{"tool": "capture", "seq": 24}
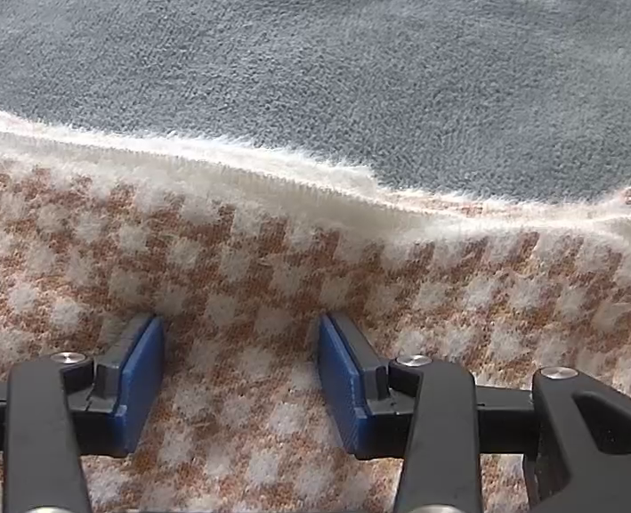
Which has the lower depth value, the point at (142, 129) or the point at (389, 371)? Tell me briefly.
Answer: The point at (389, 371) is the nearer one.
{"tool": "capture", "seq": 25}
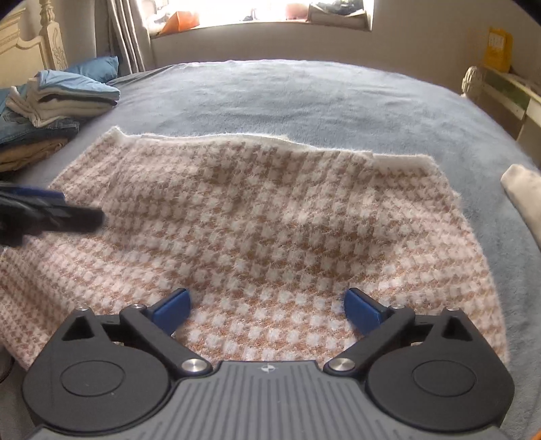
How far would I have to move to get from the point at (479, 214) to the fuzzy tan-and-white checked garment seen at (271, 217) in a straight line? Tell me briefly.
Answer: I get 249 millimeters.
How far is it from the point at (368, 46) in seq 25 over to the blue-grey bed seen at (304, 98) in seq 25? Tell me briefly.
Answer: Around 1140 millimeters, point to point.
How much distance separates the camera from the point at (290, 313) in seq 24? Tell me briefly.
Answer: 151 millimeters from the camera.
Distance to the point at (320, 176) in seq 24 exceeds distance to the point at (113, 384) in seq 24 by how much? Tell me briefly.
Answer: by 67 millimeters
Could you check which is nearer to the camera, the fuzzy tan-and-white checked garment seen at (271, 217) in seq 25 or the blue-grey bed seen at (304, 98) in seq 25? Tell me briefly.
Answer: The fuzzy tan-and-white checked garment is closest.
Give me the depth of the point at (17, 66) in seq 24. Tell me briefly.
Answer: Depth: 276 millimeters.
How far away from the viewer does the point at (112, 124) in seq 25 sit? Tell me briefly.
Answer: The camera is 411 millimeters from the point at (112, 124) in seq 25.
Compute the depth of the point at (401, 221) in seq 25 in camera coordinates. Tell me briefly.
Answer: It's roughly 164 millimeters from the lens.
